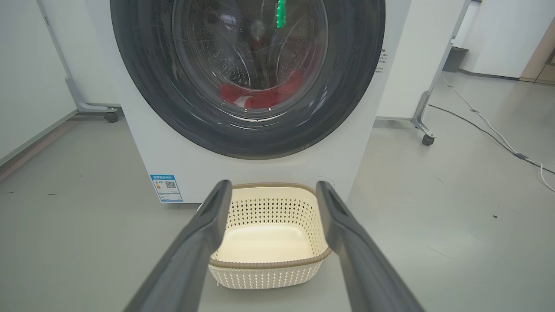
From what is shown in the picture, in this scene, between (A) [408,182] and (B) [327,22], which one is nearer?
(B) [327,22]

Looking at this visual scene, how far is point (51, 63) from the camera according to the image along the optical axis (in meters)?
0.856

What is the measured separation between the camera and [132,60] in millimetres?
377

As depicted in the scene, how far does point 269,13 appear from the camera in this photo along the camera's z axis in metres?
0.404

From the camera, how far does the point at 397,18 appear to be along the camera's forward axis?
1.239 feet

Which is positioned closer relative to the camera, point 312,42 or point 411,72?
point 312,42

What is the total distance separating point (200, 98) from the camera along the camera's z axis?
45.3 centimetres

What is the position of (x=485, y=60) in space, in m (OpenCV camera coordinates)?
(2.513, -1.310, 2.430)

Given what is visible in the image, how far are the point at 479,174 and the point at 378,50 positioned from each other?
0.910m

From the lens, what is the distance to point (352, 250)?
0.067 metres

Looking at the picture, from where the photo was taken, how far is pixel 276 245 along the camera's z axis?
0.576m

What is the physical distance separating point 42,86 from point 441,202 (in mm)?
1647

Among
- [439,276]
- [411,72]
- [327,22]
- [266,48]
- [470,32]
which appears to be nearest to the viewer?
[327,22]

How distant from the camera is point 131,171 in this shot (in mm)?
795

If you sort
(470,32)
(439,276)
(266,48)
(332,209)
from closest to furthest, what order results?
(332,209)
(266,48)
(439,276)
(470,32)

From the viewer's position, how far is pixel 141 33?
0.363 metres

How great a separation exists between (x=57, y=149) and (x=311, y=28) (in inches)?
45.19

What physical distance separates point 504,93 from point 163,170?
3058mm

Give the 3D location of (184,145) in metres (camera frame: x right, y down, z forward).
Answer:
(-0.227, -0.055, 0.518)

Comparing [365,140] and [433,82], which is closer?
[365,140]

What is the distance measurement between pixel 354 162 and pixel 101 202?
78.5cm

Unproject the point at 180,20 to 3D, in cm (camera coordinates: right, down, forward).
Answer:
(-18.2, -27.8, 38.7)

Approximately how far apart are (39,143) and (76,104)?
241mm
